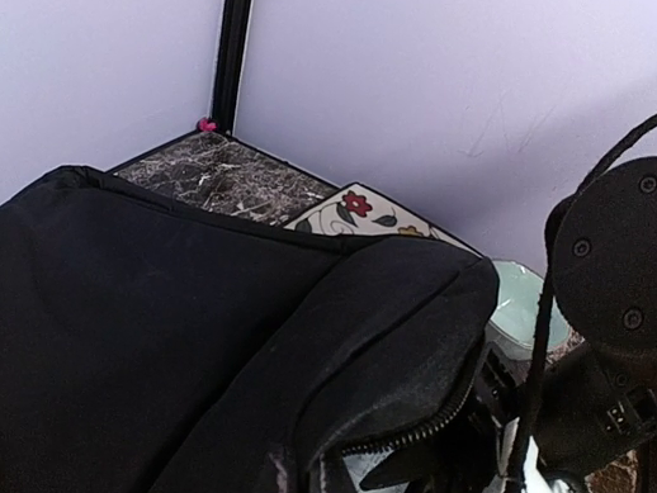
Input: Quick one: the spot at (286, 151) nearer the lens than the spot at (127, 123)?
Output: No.
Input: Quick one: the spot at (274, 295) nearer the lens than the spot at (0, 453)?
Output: No.
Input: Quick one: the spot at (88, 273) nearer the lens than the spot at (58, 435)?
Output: No.
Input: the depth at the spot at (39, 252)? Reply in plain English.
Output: About 28.7cm from the camera.
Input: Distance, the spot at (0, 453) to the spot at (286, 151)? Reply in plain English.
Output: Straight line: 59.3cm.
